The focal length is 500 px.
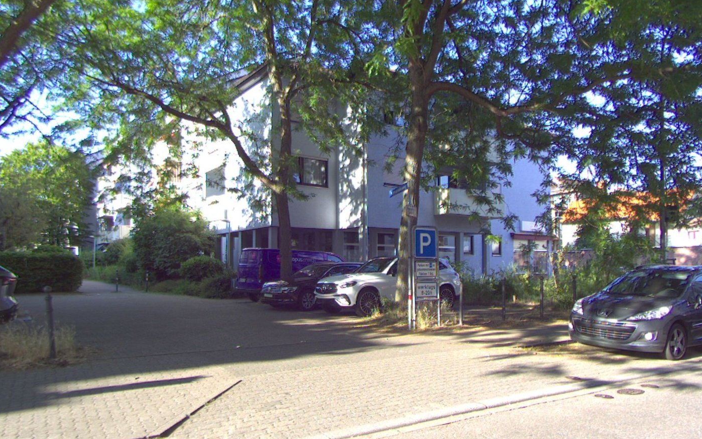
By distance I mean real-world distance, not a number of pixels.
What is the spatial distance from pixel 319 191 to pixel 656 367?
1755 centimetres

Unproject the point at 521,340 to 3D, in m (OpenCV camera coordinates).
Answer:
(3.10, 2.12, 9.13)

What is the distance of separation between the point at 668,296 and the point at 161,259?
25729mm

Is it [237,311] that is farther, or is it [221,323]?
[237,311]

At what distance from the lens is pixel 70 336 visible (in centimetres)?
896

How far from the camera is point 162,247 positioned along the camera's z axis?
81.7 feet

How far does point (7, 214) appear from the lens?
2245 cm

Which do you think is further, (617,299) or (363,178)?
(363,178)

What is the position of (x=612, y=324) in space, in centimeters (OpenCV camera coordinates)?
(439, 171, 849)

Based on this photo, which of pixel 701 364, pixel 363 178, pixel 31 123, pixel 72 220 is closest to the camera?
pixel 701 364

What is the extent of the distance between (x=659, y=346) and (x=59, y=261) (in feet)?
73.8

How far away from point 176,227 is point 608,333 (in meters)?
21.4

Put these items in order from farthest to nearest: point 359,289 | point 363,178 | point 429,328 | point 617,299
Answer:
point 363,178
point 359,289
point 429,328
point 617,299

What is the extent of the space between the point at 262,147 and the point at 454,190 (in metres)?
9.46

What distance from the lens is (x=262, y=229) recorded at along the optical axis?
26856 mm

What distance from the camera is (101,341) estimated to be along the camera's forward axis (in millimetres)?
8513

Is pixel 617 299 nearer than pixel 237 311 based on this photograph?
Yes

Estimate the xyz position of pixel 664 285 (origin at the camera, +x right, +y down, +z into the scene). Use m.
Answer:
(5.56, 1.13, 9.09)

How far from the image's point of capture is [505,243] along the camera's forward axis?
31.9 m

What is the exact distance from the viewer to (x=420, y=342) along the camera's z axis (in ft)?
28.7

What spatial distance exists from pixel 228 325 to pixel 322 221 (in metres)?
13.0

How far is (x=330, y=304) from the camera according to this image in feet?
46.4

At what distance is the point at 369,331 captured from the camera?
33.6ft
